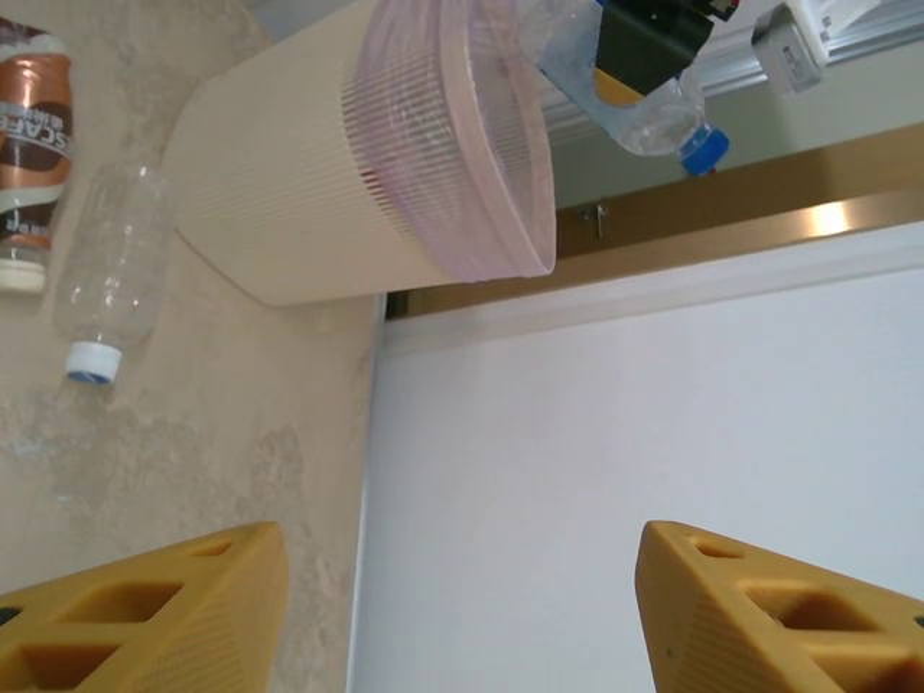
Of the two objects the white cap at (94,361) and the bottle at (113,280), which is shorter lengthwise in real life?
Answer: white cap
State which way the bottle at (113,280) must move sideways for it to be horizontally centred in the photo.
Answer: right
